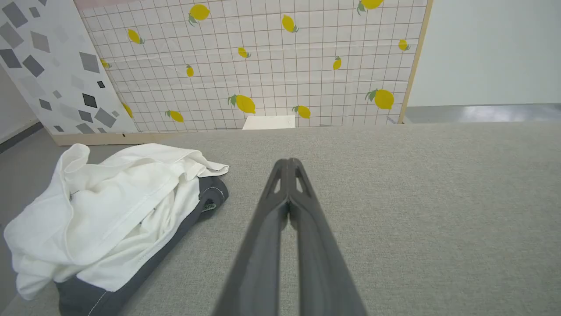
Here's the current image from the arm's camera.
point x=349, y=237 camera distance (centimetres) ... 22.9
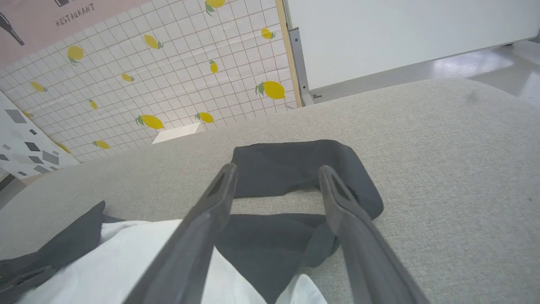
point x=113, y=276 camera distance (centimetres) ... 19.4
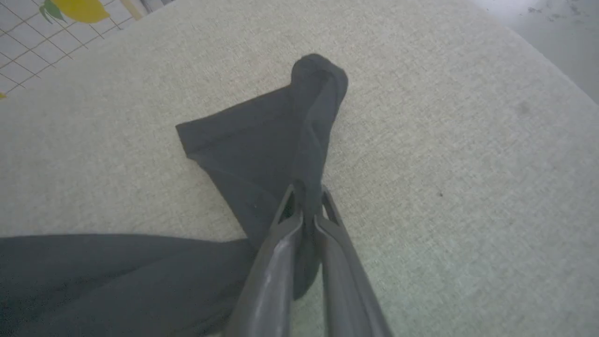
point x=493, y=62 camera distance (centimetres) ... 13.6
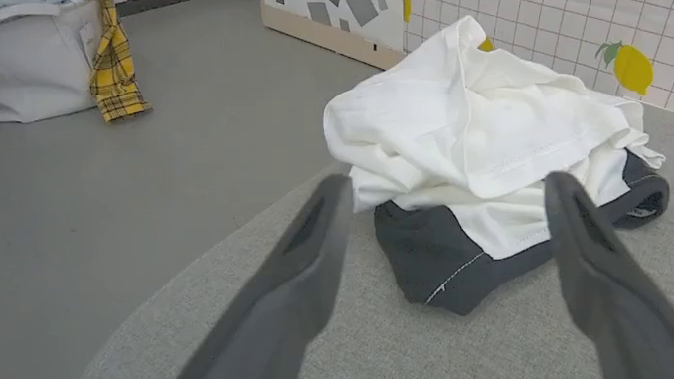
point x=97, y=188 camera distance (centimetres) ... 98.3
